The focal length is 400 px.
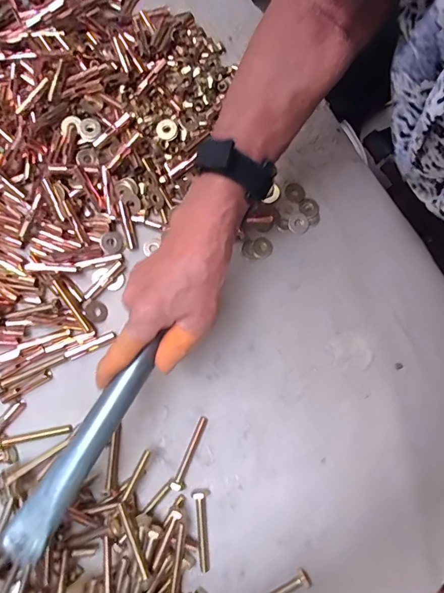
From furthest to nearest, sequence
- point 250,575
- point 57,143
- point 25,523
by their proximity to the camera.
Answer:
1. point 57,143
2. point 250,575
3. point 25,523

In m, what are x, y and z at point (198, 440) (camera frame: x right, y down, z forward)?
(-0.022, 0.135, 0.378)

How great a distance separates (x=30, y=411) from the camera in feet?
1.248

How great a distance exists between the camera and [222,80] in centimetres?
44.2

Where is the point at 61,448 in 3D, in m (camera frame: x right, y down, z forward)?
(-0.142, 0.135, 0.359)

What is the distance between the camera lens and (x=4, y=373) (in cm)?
37.9

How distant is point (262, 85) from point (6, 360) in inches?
12.84

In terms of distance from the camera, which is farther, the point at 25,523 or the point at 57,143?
the point at 57,143

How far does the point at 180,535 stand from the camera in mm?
343

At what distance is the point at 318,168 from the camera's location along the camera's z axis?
1.444 ft

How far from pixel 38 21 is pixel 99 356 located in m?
0.367

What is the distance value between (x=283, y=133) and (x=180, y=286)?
13.8 centimetres

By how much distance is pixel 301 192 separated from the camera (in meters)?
0.431

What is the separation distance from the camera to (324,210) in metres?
0.432

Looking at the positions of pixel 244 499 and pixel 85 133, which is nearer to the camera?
pixel 244 499

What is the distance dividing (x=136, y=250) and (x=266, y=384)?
0.619ft

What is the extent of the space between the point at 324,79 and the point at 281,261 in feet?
0.577

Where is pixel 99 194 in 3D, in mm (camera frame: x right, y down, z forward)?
(-127, -106, 419)

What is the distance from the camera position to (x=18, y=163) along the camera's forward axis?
0.417 meters

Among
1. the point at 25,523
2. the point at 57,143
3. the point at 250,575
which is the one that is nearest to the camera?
the point at 25,523

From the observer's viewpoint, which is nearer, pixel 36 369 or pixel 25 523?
pixel 25 523

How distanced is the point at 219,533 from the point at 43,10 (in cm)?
55.7

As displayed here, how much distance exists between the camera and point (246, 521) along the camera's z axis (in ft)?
1.183
